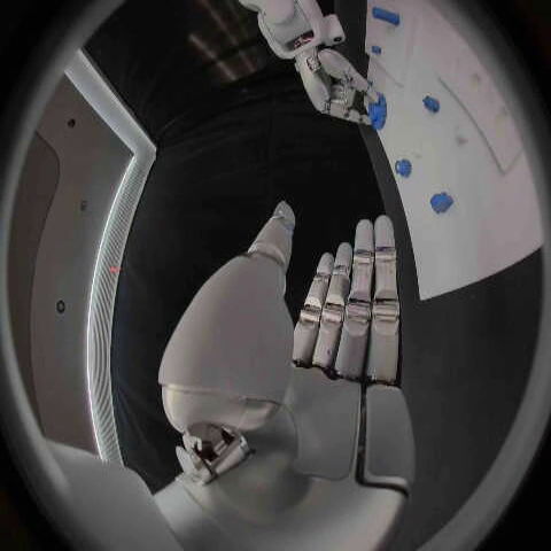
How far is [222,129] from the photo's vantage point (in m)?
1.01

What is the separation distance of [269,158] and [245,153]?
0.615ft

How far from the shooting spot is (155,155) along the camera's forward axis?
1155mm

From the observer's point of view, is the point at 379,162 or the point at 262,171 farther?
the point at 262,171

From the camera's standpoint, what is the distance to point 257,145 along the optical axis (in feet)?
2.86

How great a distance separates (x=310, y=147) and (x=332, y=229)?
453mm

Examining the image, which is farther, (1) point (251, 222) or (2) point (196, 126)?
(2) point (196, 126)

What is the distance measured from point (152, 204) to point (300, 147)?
45.85 inches

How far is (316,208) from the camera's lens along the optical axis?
2.261 ft

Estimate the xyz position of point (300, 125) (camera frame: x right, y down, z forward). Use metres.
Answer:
(0.146, -0.790, 0.845)

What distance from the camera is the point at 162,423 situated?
0.53m

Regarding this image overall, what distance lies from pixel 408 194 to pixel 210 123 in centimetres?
157.4

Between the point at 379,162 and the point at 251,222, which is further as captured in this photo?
the point at 251,222

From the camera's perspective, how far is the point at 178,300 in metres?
0.72

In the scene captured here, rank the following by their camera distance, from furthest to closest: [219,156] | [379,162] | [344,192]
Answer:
[219,156]
[344,192]
[379,162]

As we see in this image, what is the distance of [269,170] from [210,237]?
43.4 cm

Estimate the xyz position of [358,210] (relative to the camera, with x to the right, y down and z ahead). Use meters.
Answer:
(0.367, -0.236, 0.633)

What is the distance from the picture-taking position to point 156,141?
3.668ft

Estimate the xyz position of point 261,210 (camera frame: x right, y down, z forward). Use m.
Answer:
(-0.084, -0.256, 0.747)

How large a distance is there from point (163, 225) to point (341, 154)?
1.17 m

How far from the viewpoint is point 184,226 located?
82.9 centimetres

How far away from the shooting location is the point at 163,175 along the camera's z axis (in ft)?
3.39

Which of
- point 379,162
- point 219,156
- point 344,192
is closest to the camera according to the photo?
point 379,162
